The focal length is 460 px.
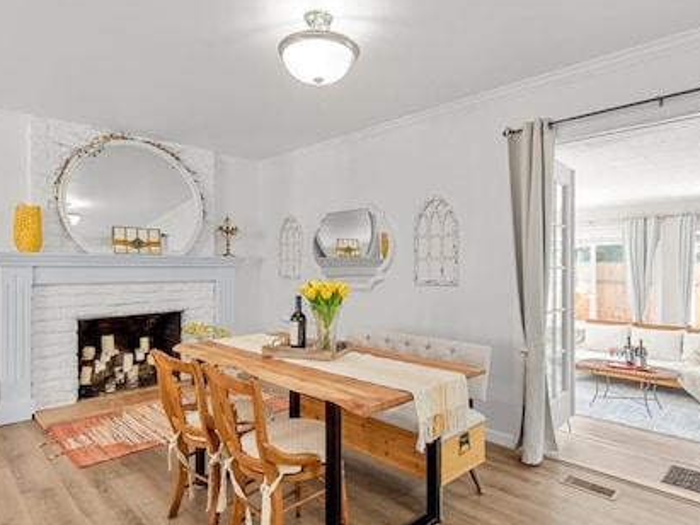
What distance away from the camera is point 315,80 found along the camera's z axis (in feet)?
7.62

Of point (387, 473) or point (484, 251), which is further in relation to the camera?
point (484, 251)

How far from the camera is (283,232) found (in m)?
5.32

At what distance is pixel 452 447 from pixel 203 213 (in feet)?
12.1

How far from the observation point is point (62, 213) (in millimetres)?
4213

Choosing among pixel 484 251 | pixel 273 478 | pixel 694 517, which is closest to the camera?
pixel 273 478

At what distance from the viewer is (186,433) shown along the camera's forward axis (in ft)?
7.60

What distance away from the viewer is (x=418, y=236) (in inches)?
152

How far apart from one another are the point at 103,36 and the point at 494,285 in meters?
2.87

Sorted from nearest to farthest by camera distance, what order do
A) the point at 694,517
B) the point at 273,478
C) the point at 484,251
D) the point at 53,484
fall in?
the point at 273,478 → the point at 694,517 → the point at 53,484 → the point at 484,251

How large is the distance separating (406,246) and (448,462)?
1995 mm

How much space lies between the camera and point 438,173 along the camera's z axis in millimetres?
3698

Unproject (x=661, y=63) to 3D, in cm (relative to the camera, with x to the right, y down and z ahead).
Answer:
(177, -112, 257)

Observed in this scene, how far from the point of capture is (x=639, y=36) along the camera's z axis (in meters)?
2.49

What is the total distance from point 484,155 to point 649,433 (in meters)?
2.62

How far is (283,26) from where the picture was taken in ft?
8.07

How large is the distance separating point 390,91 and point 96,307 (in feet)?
10.9

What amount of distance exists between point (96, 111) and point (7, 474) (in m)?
2.73

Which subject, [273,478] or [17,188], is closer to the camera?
[273,478]

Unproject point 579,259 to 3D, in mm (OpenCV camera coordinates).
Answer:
(3741, -34, 7307)

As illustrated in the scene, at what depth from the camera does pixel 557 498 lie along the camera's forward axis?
2.51 metres

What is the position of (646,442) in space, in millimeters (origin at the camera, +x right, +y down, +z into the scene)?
(2284, 1383, 3401)

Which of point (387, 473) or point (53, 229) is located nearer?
point (387, 473)
